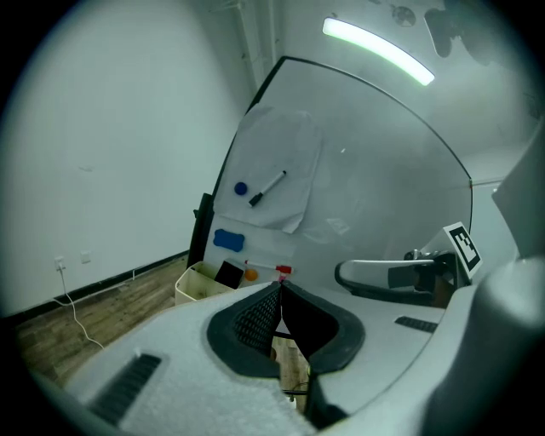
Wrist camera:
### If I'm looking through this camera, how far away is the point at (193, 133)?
1243mm.

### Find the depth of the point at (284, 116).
269mm.

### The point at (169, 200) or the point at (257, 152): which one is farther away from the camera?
The point at (169, 200).

